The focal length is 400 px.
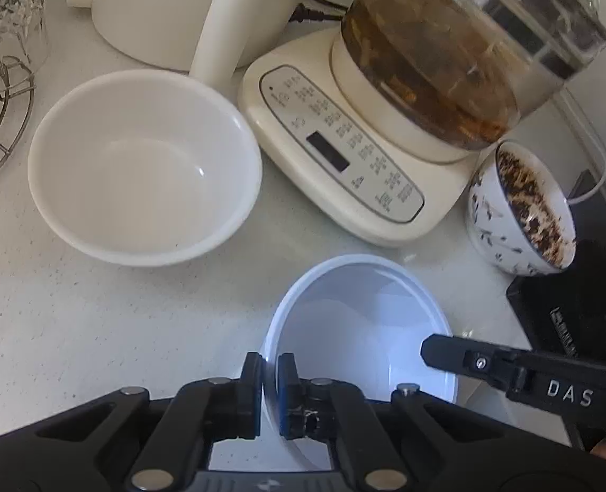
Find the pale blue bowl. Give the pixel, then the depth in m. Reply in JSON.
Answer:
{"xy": [369, 319], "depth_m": 0.223}

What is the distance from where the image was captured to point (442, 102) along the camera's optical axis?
23.2cm

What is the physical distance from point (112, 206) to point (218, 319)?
0.088 metres

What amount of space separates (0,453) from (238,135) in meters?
0.187

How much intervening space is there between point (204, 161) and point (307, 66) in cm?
11.2

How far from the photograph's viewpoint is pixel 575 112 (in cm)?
59.9

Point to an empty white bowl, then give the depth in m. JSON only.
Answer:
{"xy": [144, 166], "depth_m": 0.218}

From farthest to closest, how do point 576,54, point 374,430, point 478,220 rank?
point 478,220 → point 576,54 → point 374,430

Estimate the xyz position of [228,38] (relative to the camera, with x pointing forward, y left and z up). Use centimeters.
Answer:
(18.6, 3.7, 11.0)

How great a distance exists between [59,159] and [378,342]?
0.204 metres

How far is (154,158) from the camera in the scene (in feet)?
0.726

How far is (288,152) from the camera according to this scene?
0.230 meters

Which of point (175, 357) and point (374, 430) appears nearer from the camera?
point (374, 430)

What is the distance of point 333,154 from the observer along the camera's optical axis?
0.803 ft

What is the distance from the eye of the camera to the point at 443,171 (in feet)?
0.952

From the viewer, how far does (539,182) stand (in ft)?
1.095

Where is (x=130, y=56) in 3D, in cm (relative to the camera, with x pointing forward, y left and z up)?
(24.8, 12.3, 14.2)

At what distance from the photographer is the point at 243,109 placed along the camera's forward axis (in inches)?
9.29

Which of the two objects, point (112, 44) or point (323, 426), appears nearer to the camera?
point (323, 426)
